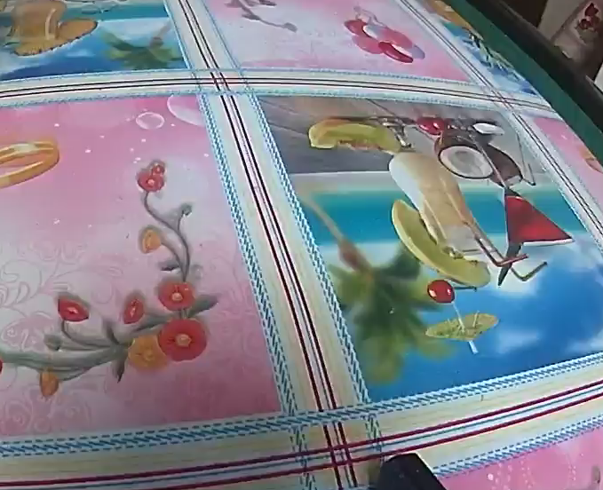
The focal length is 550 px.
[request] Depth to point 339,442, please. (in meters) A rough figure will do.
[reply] Approximately 0.12 m.
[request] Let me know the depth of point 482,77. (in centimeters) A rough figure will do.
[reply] 27 cm from the camera.
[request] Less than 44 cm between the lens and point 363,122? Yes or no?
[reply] Yes
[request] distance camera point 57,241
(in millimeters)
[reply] 140 mm or so.
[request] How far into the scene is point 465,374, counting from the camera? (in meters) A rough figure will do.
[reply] Estimated at 0.14 m.
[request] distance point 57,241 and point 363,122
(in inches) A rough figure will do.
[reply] I'd say 5 in.
